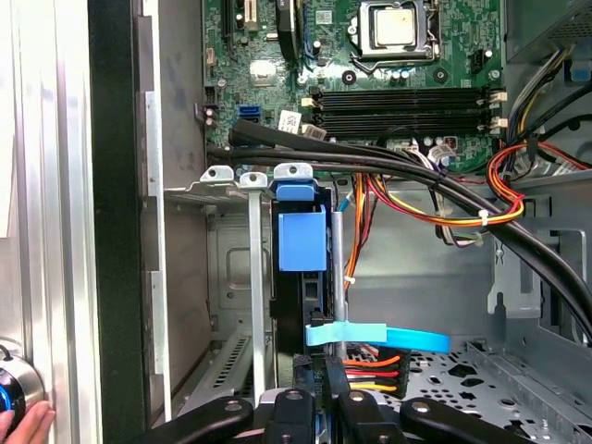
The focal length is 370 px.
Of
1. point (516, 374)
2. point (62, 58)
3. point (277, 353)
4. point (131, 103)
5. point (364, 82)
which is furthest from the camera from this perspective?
point (62, 58)

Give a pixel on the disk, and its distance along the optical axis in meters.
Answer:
[302, 242], 0.162 meters

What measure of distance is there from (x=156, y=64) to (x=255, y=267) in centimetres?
9.8

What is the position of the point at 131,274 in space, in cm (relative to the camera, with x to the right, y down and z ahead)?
(-6.7, 1.9, 14.9)

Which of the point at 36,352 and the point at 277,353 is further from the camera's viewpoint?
the point at 36,352

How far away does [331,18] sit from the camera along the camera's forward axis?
300 millimetres

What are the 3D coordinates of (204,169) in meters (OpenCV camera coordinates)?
(-0.077, -0.048, 0.307)

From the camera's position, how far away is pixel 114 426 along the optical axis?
0.15 metres

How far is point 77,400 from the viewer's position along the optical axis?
33.1cm

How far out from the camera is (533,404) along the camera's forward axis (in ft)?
0.70

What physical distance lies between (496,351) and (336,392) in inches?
9.80

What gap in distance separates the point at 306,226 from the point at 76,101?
28.1cm

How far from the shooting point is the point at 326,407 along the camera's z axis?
12.8 cm

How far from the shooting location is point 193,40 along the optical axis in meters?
0.28

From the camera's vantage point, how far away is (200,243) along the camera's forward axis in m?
0.30

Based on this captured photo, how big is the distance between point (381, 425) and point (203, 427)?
4.5cm

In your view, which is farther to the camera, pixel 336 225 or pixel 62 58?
pixel 62 58

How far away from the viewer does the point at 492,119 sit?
285mm

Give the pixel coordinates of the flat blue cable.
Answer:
(398,339)
